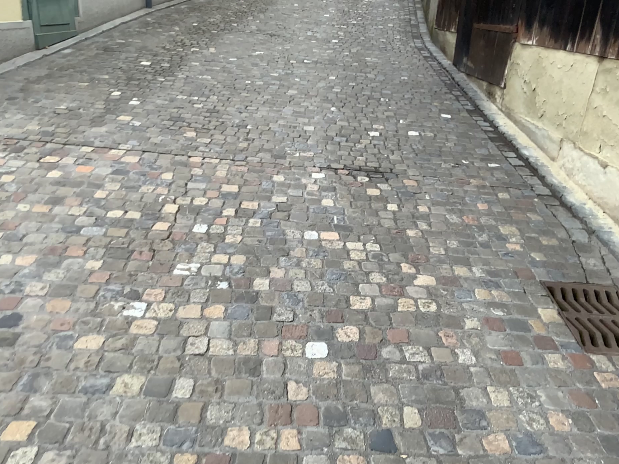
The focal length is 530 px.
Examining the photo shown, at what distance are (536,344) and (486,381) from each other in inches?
14.1

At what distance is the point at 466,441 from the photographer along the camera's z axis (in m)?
1.74

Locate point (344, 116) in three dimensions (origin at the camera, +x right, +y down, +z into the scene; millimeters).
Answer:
(305, -999, 4602)

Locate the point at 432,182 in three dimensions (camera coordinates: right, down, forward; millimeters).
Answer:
(831, -340, 3595)

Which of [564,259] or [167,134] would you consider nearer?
[564,259]

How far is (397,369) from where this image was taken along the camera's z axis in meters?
2.02

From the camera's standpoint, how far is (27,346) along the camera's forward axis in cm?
199

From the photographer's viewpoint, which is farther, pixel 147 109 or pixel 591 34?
pixel 147 109

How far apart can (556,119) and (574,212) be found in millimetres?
992

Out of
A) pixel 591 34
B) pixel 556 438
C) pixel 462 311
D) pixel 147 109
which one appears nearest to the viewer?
pixel 556 438

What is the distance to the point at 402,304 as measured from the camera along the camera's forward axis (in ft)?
7.80

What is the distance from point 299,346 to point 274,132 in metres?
2.41

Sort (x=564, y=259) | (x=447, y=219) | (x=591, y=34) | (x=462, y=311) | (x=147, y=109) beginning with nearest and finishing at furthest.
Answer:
(x=462, y=311), (x=564, y=259), (x=447, y=219), (x=591, y=34), (x=147, y=109)

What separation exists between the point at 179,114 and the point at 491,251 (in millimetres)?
2796

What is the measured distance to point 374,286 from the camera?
2.48m

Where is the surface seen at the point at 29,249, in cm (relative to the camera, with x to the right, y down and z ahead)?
(-136, 8, 256)

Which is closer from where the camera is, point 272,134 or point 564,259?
point 564,259

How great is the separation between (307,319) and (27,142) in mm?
2695

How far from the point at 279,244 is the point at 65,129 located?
2224mm

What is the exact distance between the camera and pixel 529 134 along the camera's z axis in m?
4.64

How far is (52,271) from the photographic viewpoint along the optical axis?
2.40 metres

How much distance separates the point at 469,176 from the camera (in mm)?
3731

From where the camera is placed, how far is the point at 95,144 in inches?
145
